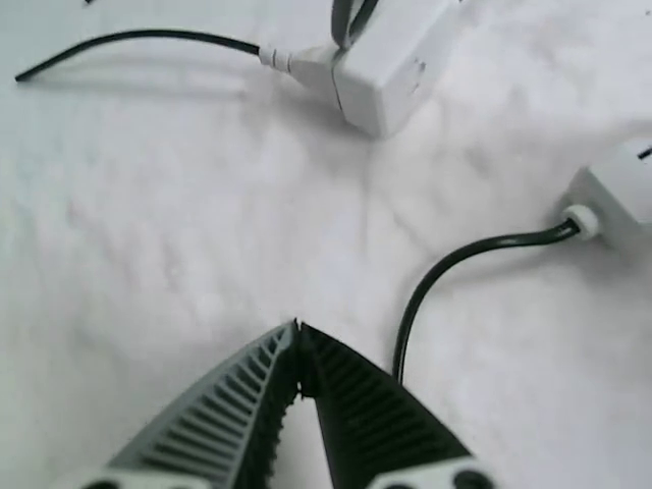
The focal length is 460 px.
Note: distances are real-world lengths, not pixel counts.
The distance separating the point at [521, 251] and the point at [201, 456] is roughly 0.104 meters.
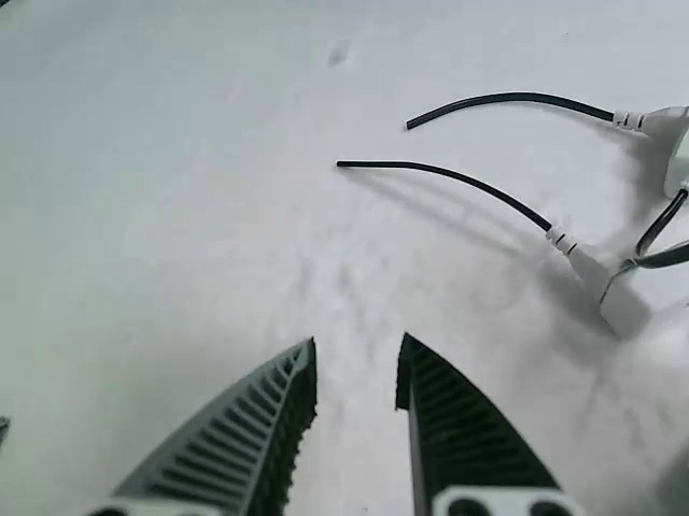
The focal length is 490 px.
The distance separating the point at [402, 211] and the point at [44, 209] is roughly 0.186 meters.
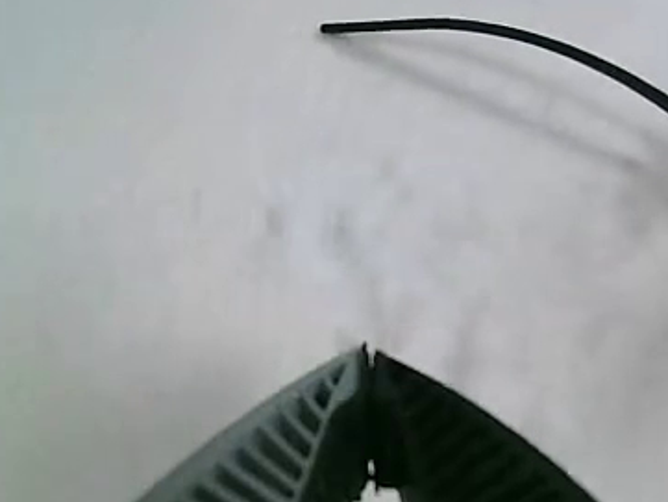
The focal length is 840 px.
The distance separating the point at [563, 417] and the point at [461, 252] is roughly 0.046 meters.
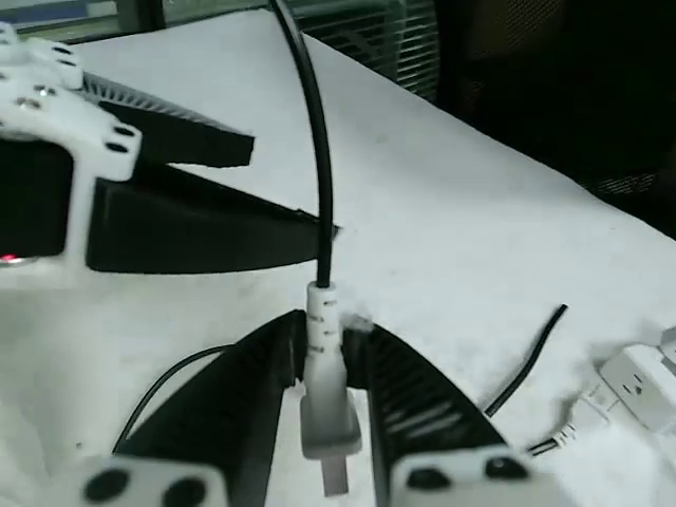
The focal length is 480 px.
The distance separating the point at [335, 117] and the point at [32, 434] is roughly 0.415 meters.
